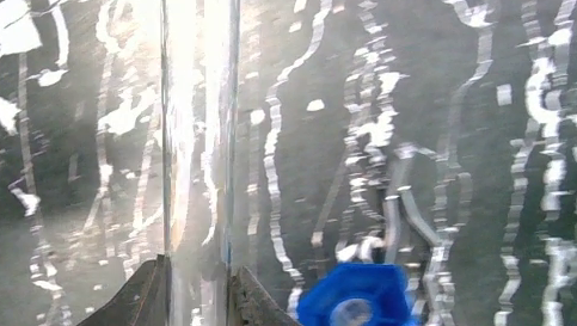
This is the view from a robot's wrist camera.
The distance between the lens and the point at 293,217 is 23.5 centimeters.
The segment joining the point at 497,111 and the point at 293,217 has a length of 11.6 centimeters.
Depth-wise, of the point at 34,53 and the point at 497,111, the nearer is the point at 34,53.
